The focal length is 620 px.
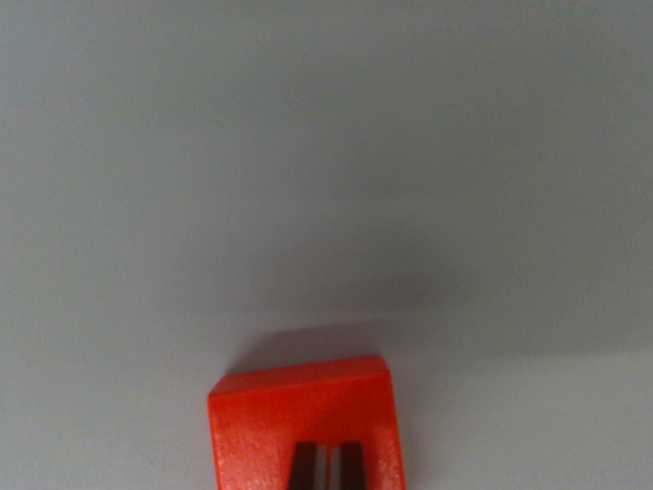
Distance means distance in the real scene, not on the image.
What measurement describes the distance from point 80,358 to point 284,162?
7.6 centimetres

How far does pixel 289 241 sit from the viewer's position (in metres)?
0.168

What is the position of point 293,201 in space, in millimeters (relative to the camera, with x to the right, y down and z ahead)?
(-10, -14, 168)

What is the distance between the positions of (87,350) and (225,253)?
0.148ft

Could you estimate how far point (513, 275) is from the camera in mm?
170

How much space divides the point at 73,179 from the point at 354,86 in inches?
3.09

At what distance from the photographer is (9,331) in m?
0.168

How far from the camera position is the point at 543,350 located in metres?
0.171

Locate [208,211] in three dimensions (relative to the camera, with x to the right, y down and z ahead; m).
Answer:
(-0.033, -0.011, 0.168)

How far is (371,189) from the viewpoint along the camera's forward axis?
0.168 meters

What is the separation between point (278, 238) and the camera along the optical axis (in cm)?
16.8

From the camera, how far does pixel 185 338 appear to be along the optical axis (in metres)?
0.169

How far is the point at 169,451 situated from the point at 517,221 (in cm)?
11.3

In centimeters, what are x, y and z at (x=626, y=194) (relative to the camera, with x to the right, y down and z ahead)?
(8.0, -1.5, 17.0)

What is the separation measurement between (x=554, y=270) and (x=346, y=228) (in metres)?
0.058

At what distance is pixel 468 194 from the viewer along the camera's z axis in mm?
169

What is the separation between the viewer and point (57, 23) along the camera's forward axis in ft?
0.540

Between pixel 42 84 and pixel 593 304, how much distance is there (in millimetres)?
158
